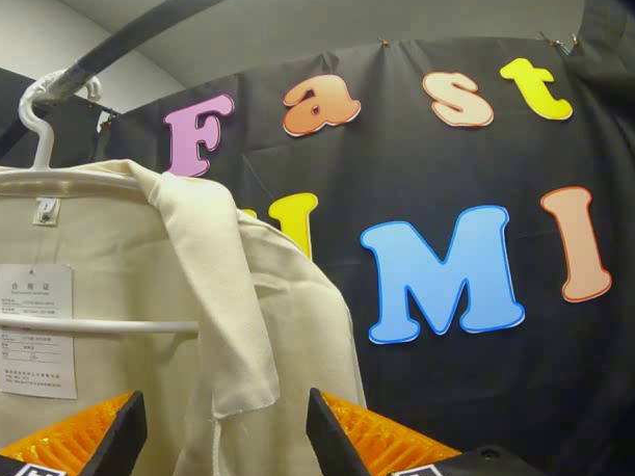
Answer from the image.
- What's the camera depth reading for point (272, 190) (inches)? Tell me briefly.
- The distance from the camera to point (272, 190) is 32.5 inches.
- Where in the image do you see the cream shirt, and how far from the camera (in inches)?
- (144, 290), 6.8 inches
- I'd like the distance from the camera to point (129, 163). (in inches) Tell me briefly.
- Point (129, 163) appears at a camera distance of 6.5 inches.
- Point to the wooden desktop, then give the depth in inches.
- I can't find the wooden desktop in this picture.
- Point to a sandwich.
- I don't see any sandwich in this image.
